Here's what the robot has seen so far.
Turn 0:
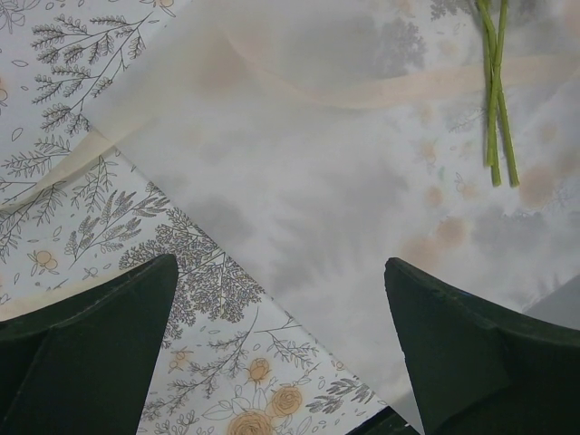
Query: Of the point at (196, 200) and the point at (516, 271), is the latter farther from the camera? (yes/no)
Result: Yes.
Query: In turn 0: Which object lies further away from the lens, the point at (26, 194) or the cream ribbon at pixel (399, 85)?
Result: cream ribbon at pixel (399, 85)
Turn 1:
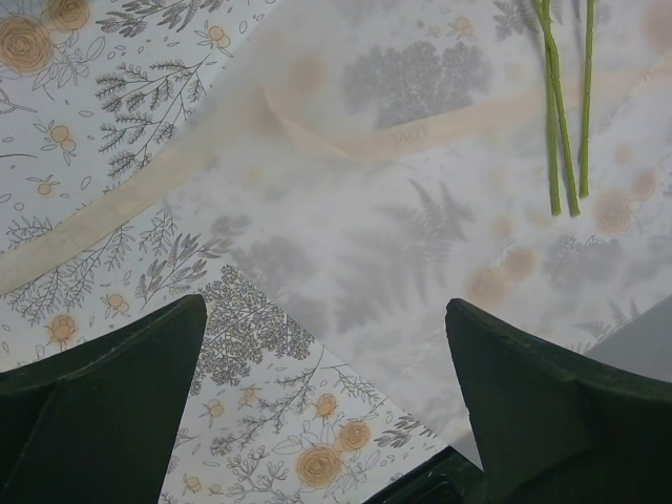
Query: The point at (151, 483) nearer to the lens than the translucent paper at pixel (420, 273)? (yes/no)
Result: Yes.
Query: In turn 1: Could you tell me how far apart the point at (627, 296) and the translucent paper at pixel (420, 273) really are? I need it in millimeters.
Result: 216
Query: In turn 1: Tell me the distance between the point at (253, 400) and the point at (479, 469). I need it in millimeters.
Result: 228
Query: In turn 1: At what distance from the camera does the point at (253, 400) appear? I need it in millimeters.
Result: 346
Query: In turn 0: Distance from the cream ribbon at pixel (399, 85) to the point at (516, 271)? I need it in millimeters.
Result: 217
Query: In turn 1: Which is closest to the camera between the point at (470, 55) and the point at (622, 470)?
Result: point at (622, 470)
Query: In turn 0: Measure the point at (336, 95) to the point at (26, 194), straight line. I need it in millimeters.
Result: 255
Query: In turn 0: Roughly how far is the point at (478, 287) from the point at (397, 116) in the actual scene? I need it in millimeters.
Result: 183
